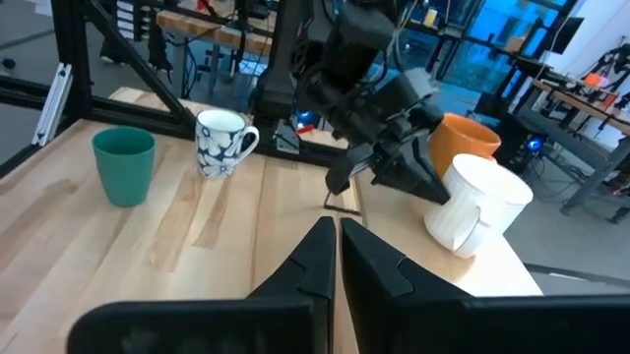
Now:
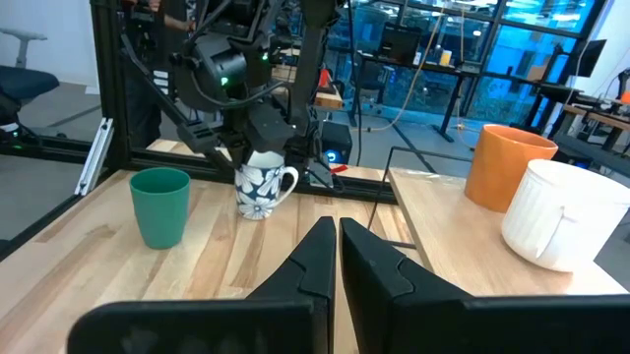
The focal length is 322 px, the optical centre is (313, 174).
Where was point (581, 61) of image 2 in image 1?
[557, 37]
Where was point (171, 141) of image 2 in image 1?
[136, 90]
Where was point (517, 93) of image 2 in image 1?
[494, 61]
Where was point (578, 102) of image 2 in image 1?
[547, 78]
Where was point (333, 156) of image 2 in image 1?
[306, 112]
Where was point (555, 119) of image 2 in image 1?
[523, 93]
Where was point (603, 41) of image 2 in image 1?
[581, 20]
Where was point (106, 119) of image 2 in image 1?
[64, 65]
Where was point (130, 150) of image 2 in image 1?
[91, 100]
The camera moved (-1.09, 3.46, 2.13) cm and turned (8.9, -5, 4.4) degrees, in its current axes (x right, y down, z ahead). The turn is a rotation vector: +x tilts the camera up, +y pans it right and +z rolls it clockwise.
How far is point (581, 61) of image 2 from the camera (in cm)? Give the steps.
In image 1: (557, 37)
Lens distortion: small
Corrected for the turn = (557, 37) rotated by (-8.9, 5, -4.4) degrees = (578, 66)
Shift in y = 66 - 61 = 5 px, too small to triangulate
Depth ≈ 339.3 cm
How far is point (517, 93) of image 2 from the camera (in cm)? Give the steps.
In image 1: (494, 61)
Lens distortion: small
Corrected for the turn = (494, 61) rotated by (-8.9, 5, -4.4) degrees = (516, 96)
Shift in y = 96 - 93 = 3 px, too small to triangulate
Depth ≈ 430.5 cm
